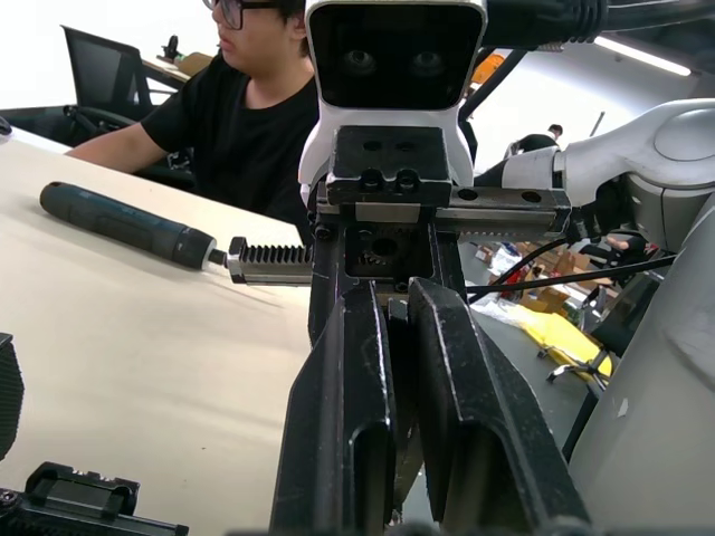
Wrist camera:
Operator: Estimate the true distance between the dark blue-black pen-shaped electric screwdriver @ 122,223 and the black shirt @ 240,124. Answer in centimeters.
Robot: 50.8
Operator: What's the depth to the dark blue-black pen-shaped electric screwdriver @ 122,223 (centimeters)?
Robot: 44.0
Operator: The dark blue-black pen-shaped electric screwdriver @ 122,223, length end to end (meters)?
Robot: 0.180
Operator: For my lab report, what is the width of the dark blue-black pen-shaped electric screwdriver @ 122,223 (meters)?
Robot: 0.038
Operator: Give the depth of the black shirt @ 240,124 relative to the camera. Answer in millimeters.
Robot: 886
